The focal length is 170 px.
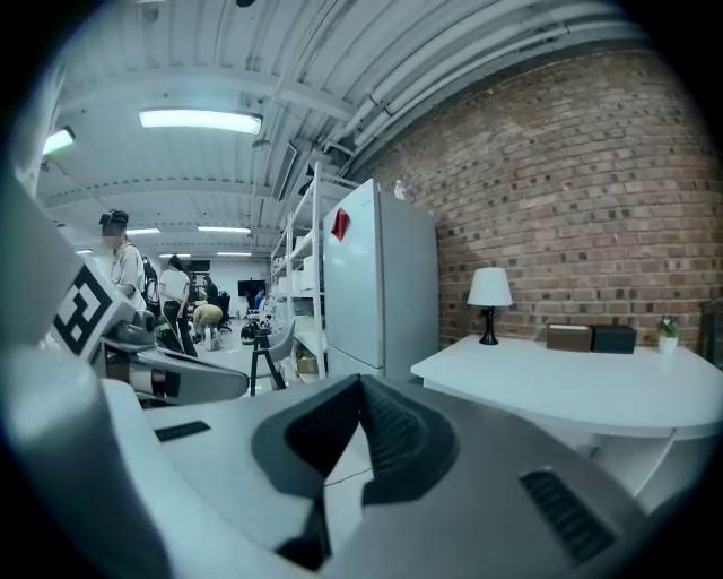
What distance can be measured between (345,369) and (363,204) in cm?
87.3

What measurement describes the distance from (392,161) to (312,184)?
0.825 metres

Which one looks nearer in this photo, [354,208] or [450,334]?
[354,208]

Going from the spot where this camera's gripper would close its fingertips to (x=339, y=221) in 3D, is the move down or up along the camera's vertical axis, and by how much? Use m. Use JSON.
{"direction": "up", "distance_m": 0.421}

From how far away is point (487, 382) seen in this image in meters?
0.415

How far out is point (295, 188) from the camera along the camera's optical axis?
2225 mm

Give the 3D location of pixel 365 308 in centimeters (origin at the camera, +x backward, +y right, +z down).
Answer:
(-74.8, 1.2, 8.3)

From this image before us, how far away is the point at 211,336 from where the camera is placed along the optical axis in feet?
7.849

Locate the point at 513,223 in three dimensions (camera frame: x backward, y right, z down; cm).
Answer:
(-70.4, 80.9, -35.5)

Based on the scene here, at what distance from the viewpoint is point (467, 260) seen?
0.940 meters

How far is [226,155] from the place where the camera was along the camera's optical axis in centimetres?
155.7

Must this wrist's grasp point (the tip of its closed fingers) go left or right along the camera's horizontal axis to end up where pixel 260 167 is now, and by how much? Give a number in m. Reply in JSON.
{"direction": "left", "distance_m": 1.489}

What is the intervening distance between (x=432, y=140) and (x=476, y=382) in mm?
1603

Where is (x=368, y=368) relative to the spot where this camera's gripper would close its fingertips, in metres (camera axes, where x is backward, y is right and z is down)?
(-0.636, 0.035, 0.310)

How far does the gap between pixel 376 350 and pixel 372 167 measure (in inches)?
73.20

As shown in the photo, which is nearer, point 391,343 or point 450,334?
point 391,343

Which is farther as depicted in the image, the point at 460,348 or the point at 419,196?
the point at 419,196

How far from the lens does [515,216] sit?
69.0cm

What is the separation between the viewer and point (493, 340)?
0.695 m

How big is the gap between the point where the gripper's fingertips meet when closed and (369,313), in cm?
61.9

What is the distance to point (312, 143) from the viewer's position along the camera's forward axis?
1658 mm

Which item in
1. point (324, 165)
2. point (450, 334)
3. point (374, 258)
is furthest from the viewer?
point (324, 165)

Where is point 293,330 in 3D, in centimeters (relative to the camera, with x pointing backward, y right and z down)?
(-132.0, -57.2, 34.0)

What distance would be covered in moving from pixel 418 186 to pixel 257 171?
2293 mm

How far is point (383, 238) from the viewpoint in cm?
72.0

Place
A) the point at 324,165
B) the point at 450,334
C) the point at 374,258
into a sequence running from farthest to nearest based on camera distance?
the point at 324,165 > the point at 450,334 > the point at 374,258

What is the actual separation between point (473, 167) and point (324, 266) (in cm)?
116.6
